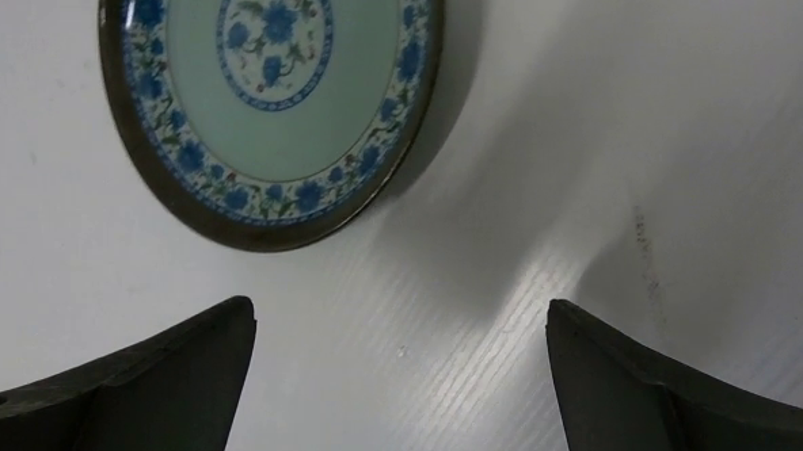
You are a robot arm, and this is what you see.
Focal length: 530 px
How far must the end effector move forward until its tips are level with the teal plate near (x=277, y=67)?
A. 4 inches
B. 7 inches
=> A
Is the teal plate near (x=277, y=67) leftward or rightward of the gripper?
A. right
B. left
=> B
